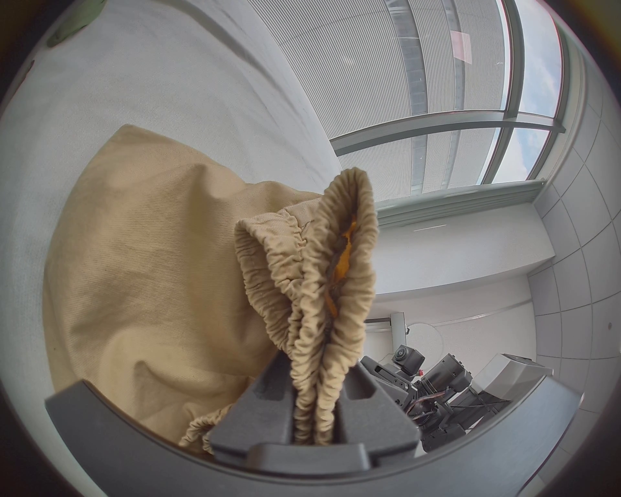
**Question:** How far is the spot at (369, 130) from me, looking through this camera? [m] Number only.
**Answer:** 1.049

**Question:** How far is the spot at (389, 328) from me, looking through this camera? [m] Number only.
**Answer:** 2.092

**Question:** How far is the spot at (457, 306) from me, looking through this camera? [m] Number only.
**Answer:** 1.769

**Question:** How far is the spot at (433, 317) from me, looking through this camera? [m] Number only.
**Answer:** 1.889

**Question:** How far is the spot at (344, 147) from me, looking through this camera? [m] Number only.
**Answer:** 1.116

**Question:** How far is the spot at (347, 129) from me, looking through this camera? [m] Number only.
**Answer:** 1.078

